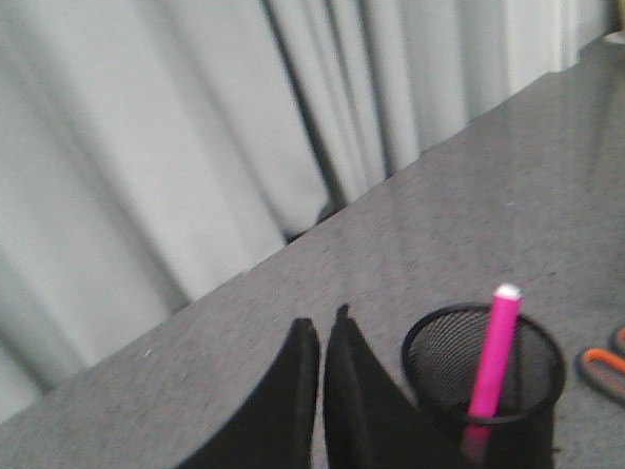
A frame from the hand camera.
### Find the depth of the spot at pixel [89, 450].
422 millimeters

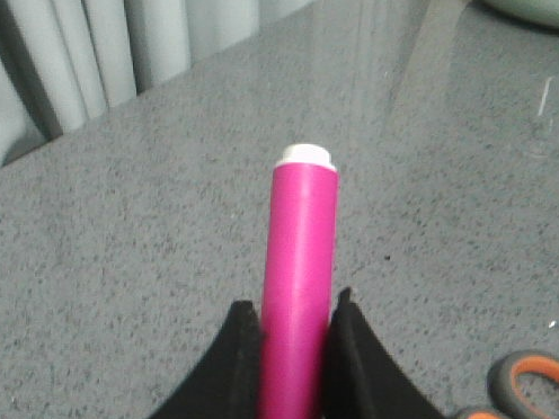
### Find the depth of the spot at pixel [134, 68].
498 millimeters

